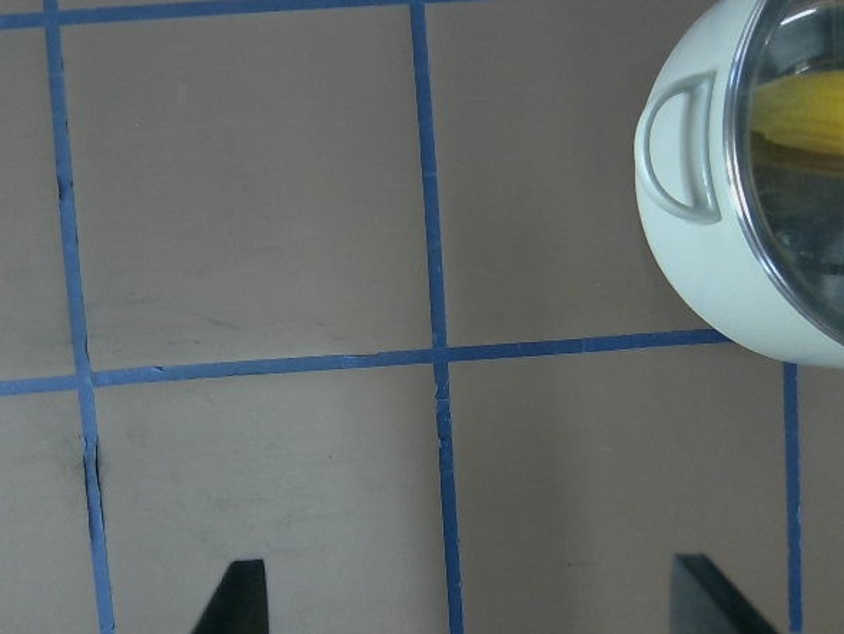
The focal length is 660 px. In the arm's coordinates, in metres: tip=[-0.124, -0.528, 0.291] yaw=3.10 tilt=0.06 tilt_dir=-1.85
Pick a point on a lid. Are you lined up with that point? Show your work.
Lid: pixel (797, 80)
Where the gripper would land: (424, 400)
Offset right in the image ~ 0.205 m
Offset up in the image ~ 0.186 m
Image right, in the arm's axes = (cos(yaw), sin(yaw)) = (cos(3.10), sin(3.10)) = (-0.999, 0.042)
Image up, in the arm's axes = (-sin(yaw), cos(yaw)) = (-0.042, -0.999)
Move = offset right * image right + offset up * image up = 0.205 * (-0.999, 0.042) + 0.186 * (-0.042, -0.999) = (-0.213, -0.177) m
New position = tip + move = (-0.124, -0.528) + (-0.213, -0.177) = (-0.337, -0.705) m
Length of the move = sqrt((-0.213)**2 + (-0.177)**2) = 0.277 m
Lined up (within 0.02 m)? 0.277 >= 0.02, so no
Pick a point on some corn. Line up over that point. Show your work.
Corn: pixel (813, 110)
Where the gripper would land: (424, 400)
Offset right in the image ~ 0.211 m
Offset up in the image ~ 0.168 m
Image right, in the arm's axes = (cos(yaw), sin(yaw)) = (cos(3.10), sin(3.10)) = (-0.999, 0.042)
Image up, in the arm's axes = (-sin(yaw), cos(yaw)) = (-0.042, -0.999)
Move = offset right * image right + offset up * image up = 0.211 * (-0.999, 0.042) + 0.168 * (-0.042, -0.999) = (-0.218, -0.159) m
New position = tip + move = (-0.124, -0.528) + (-0.218, -0.159) = (-0.342, -0.687) m
Length of the move = sqrt((-0.218)**2 + (-0.159)**2) = 0.270 m
Lined up before moving (within 0.02 m)? 0.270 >= 0.02, so no
